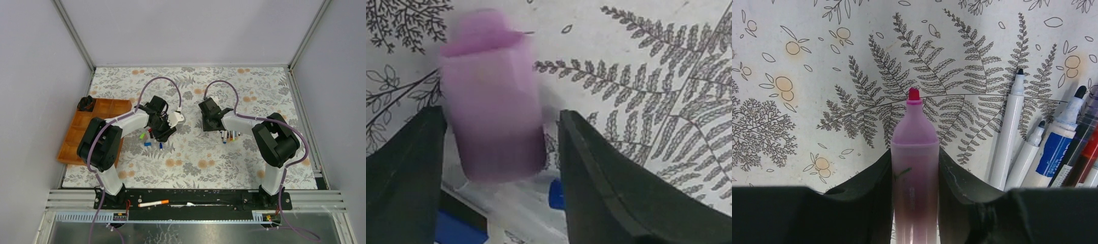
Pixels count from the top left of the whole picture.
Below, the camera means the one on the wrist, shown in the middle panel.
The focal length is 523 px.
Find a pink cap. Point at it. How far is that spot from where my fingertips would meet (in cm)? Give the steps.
Where the fingertips would meet: pixel (502, 117), depth ≈ 14.9 cm
Pink cap: pixel (489, 101), depth ≈ 13.6 cm
Ahead = object depth − fingertip depth = 13.6 − 14.9 = -1.3 cm
Right of the fingertips ≈ -0.3 cm
Down from the fingertips ≈ -0.6 cm
Total distance = √(ahead² + right² + down²) = √((-1.3)² + (-0.3)² + (-0.6)²) = 1.5 cm
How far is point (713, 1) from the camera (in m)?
0.142
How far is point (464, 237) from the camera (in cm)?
15.5
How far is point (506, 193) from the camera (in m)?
0.164
